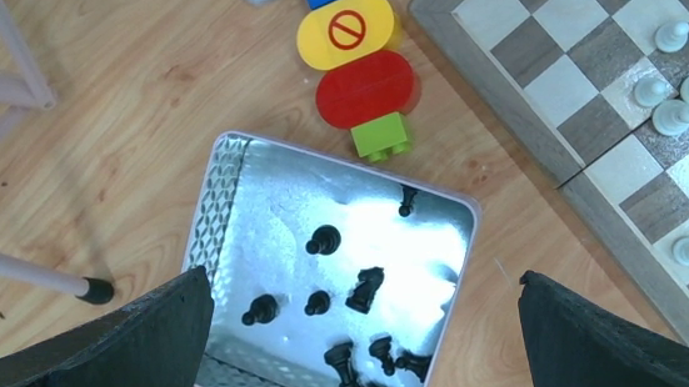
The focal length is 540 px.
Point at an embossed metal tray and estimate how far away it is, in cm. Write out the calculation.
Location: (280, 189)
Opposite edges: (185, 259), (443, 335)
Apparent size = √((443 - 185)² + (335 - 259)²) = 269 px
Actual size ≈ 18.0 cm
Distance = focal length · actual size / apparent size = 540 · 18.0 / 269 = 36.1 cm
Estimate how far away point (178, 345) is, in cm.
12.3
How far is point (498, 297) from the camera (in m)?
0.355
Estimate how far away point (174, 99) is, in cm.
39.8
